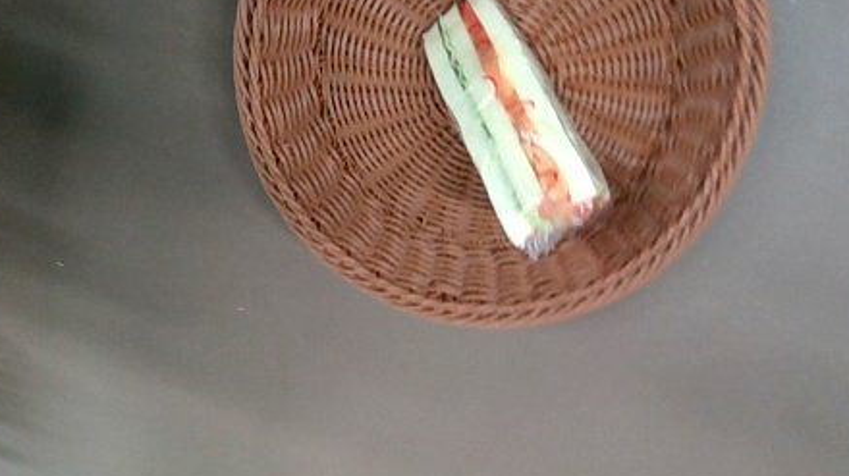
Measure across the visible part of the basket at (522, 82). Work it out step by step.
Physical span ≈ 29.2 cm
Edge pixels: (236, 82), (765, 82)
Span in pixels = 765 - 236 = 529 px
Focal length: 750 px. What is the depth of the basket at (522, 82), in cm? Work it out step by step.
Distance = focal length * physical span / span in pixels = 750 * 29.2 / 529 = 41.4 cm
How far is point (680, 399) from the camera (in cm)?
54.8
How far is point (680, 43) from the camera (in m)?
0.434
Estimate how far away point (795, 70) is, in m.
0.447
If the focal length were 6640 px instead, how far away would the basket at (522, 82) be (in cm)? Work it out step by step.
Distance = focal length * physical span / span in pixels = 6640 * 29.2 / 529 = 366.5 cm
